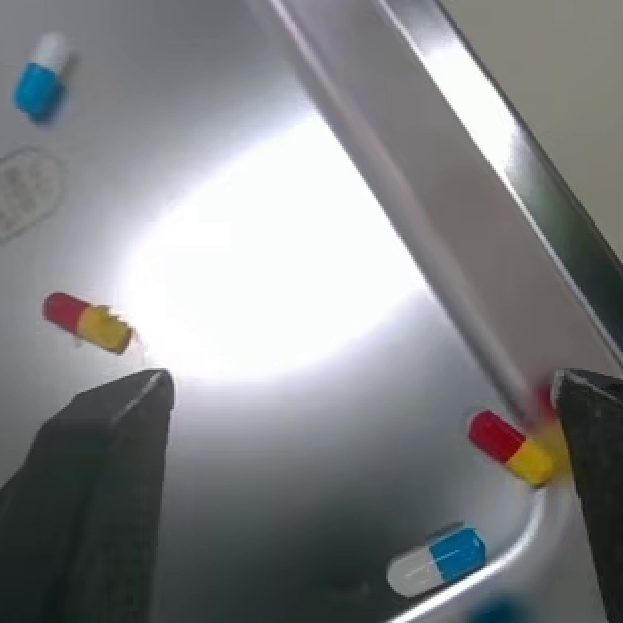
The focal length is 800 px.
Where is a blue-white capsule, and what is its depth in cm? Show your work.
Location: (437, 559)
Opposite edges: (390, 586), (483, 540)
Apparent size = √((483 - 390)² + (586 - 540)²) = 104 px
Actual size ≈ 2.2 cm
Distance = focal length · actual size / apparent size = 800 · 2.2 / 104 = 16.9 cm
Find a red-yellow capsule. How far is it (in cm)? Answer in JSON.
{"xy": [516, 448], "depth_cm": 16.6}
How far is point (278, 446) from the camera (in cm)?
17.5
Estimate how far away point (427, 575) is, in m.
0.164
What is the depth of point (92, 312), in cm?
17.9
